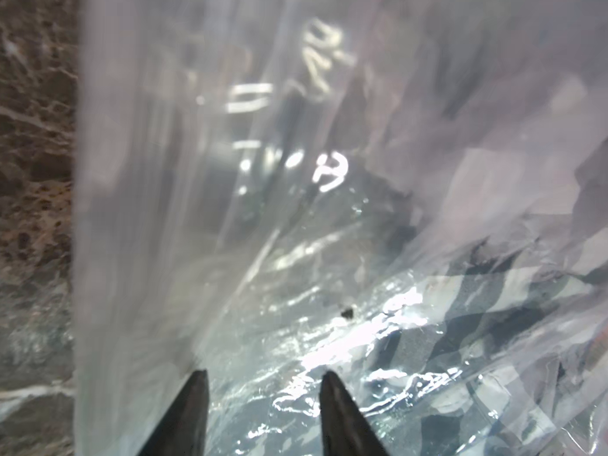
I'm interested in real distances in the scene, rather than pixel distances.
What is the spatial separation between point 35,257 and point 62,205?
0.80 inches

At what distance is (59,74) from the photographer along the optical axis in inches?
3.32

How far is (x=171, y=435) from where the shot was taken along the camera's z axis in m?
0.06

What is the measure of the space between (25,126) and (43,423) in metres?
0.11

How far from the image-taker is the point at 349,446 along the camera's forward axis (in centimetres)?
7.0

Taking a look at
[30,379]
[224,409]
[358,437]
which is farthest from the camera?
[224,409]

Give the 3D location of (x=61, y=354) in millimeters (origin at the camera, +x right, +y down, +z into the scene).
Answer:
(-99, 48, 108)

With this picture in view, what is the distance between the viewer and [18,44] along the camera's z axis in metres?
0.08

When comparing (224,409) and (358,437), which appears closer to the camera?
(358,437)

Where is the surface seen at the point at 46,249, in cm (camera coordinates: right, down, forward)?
(-9.4, 0.7, 9.6)

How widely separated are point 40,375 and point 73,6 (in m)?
0.13

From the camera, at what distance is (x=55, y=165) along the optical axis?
0.09 metres

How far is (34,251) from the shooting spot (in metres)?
0.09

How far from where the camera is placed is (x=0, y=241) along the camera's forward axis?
0.09 metres

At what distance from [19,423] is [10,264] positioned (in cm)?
6.6

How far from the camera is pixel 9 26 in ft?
0.25

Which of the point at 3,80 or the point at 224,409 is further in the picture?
the point at 224,409

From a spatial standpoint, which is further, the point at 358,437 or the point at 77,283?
the point at 77,283

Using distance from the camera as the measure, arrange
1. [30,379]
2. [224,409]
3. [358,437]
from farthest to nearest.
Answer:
[224,409] → [30,379] → [358,437]

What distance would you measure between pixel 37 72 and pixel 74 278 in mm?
69

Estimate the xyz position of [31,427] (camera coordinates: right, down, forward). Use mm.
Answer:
(-114, 78, 110)

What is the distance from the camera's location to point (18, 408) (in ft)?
0.34

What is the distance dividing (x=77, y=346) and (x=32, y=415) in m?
0.03
